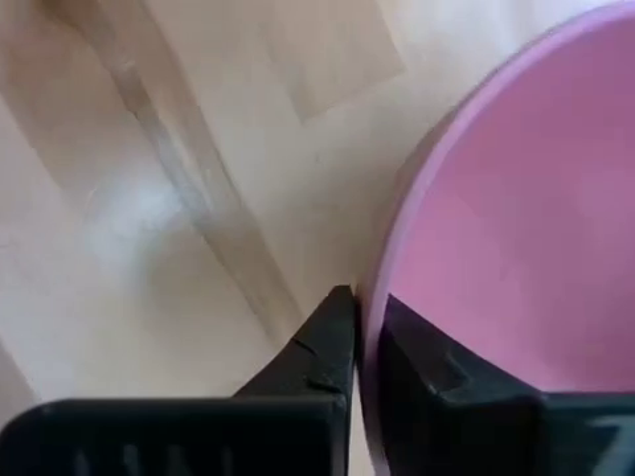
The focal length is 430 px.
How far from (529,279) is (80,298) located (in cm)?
16.2

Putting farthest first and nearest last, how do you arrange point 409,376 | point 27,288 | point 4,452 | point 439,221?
point 27,288, point 439,221, point 409,376, point 4,452

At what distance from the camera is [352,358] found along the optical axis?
7.0cm

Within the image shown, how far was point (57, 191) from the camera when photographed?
16.2 cm

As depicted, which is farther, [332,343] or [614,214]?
[614,214]

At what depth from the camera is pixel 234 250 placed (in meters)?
0.171

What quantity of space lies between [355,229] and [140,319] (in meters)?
0.092

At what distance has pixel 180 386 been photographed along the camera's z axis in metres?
0.174

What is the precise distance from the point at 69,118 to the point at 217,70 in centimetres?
5.7

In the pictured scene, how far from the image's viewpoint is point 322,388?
6.0 centimetres

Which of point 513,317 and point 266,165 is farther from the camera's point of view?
point 266,165

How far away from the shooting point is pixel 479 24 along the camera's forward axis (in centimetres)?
17.4

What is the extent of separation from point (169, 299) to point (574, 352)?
0.482 feet

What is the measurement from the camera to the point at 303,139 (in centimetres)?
17.0

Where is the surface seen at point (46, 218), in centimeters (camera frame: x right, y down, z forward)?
(-10.2, -0.7, 16.3)

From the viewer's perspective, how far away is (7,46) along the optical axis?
156 mm

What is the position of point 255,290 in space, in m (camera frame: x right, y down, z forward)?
(-0.024, 0.021, 0.173)

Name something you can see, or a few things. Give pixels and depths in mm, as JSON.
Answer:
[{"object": "pink bowl", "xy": [593, 212], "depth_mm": 133}]
